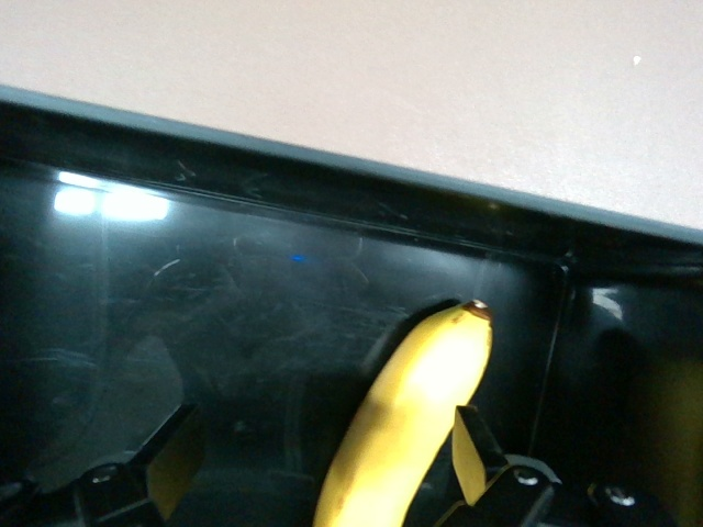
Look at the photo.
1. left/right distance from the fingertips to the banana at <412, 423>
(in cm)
Right: 3.4 cm.
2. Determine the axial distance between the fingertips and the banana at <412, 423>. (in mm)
10 mm.
